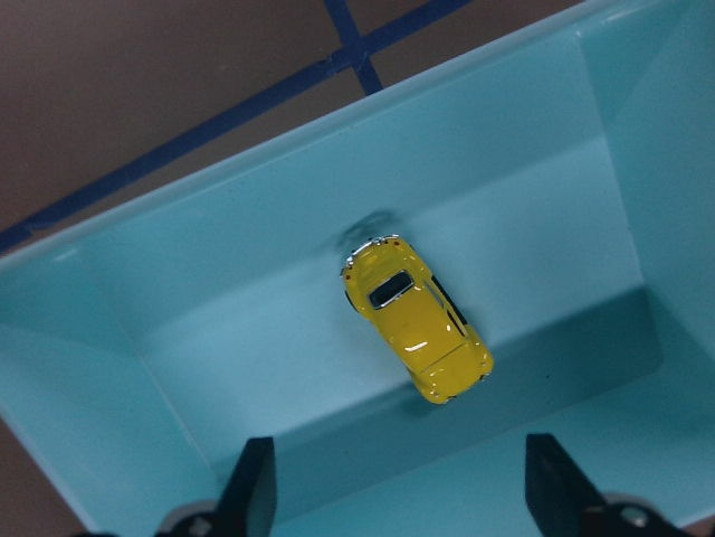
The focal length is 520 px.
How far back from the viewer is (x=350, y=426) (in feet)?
1.082

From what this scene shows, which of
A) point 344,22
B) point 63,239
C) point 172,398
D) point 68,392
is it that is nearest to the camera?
point 63,239

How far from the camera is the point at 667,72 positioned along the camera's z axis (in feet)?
0.761

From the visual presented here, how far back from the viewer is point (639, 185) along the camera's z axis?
11.10 inches

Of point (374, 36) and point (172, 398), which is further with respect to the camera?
point (172, 398)

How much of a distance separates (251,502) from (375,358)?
0.656ft

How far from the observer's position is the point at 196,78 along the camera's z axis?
0.886 feet

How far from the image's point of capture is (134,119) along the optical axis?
0.899 ft

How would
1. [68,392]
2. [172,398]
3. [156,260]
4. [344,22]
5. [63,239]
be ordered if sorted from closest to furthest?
[63,239] < [68,392] < [344,22] < [156,260] < [172,398]

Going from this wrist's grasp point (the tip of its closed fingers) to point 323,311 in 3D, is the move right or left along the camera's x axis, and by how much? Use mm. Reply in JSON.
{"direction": "left", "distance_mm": 33}

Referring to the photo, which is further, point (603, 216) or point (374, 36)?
point (603, 216)

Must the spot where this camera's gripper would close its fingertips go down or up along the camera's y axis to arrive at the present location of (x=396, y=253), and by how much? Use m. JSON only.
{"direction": "up", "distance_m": 0.066}

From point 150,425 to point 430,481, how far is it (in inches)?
6.81

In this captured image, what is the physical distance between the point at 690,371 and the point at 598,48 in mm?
190

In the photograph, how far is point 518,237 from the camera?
0.301m

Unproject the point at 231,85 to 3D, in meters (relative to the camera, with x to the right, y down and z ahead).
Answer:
(-0.067, -0.096, 0.272)

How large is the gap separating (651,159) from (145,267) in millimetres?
276

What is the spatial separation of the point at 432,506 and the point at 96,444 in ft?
0.631

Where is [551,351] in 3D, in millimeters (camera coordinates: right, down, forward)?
(119, 52, 322)

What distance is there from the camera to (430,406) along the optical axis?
12.93 inches

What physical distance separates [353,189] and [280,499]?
20.8 centimetres

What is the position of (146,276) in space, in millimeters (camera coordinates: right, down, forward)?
(-119, 5, 291)

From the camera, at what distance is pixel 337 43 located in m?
0.269

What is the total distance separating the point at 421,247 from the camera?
0.298 meters

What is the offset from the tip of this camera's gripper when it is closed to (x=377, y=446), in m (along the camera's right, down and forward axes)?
(-0.001, 0.057, 0.175)

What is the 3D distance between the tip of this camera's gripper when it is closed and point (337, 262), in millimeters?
153

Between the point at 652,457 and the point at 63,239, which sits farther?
the point at 652,457
